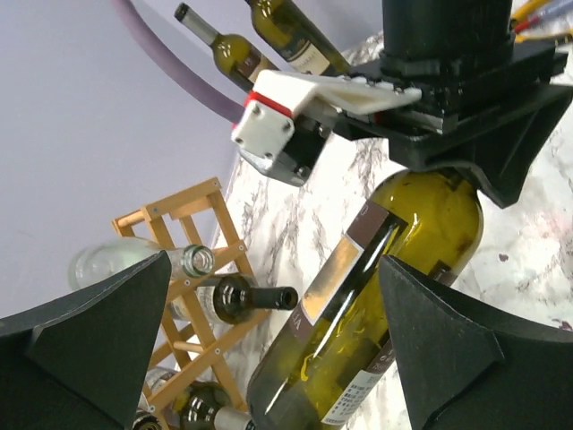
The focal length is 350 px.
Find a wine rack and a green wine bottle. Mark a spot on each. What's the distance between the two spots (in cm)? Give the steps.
Wine rack: pixel (182, 205), depth ≈ 48.0 cm
Green wine bottle: pixel (279, 21), depth ≈ 55.1 cm
Offset across the image ≈ 32.1 cm
Depth offset = 55.1 - 48.0 = 7.1 cm
Distance = √(offset across the image² + depth offset²) = √(32.1² + 7.1²) = 32.9 cm
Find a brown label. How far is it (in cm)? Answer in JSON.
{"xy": [444, 273], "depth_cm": 21.3}
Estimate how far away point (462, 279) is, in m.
0.376
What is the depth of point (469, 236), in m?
0.211
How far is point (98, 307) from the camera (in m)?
0.093
